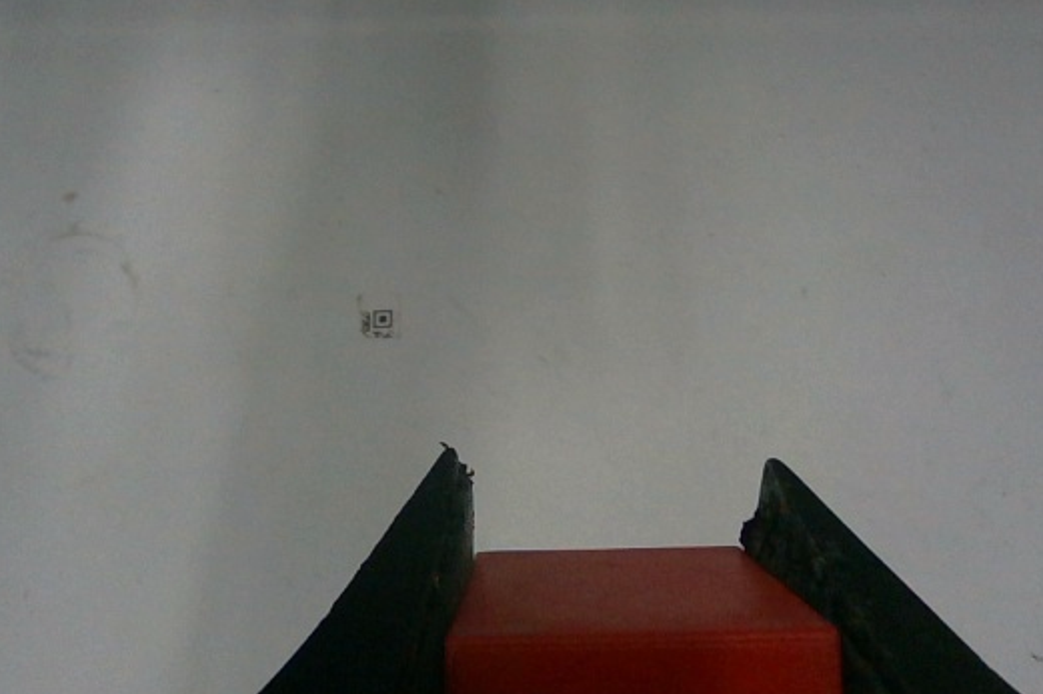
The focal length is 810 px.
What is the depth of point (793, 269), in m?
0.32
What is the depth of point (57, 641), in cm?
27.6
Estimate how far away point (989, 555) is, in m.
0.28
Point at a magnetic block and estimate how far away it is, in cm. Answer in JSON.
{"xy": [675, 655], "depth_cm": 6.6}
